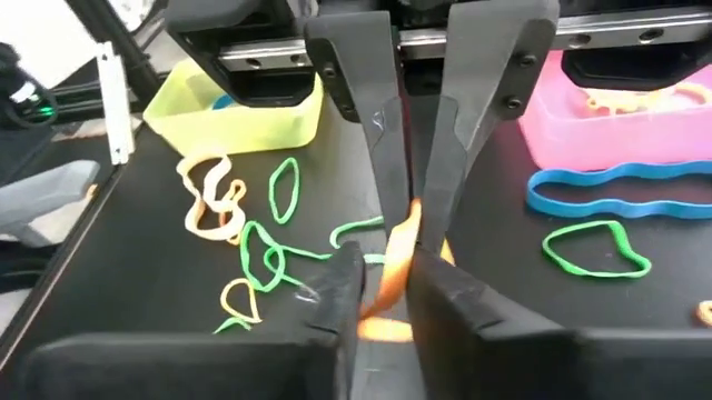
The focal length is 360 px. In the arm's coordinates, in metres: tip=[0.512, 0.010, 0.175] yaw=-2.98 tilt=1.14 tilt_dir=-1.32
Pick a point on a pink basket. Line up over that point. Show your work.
Pink basket: at (582, 139)
Where the gripper would land: below the image
Error right in the image ≈ 0.150 m
Error up in the image ≈ 0.165 m
Image right, in the arm's axes = (cos(yaw), sin(yaw)) = (cos(-2.98), sin(-2.98)) = (-0.987, -0.161)
Image up, in the arm's axes = (-sin(yaw), cos(yaw)) = (0.161, -0.987)
Move = error right · image right + error up · image up = 0.150 · (-0.987, -0.161) + 0.165 · (0.161, -0.987) = (-0.121, -0.187) m
Goal = tip + move = (0.512, 0.010) + (-0.121, -0.187) = (0.391, -0.177) m
Distance to move = √((-0.121)² + (-0.187)²) = 0.223 m
Lined up already (within 0.02 m)? 0.223 ≥ 0.02, so no
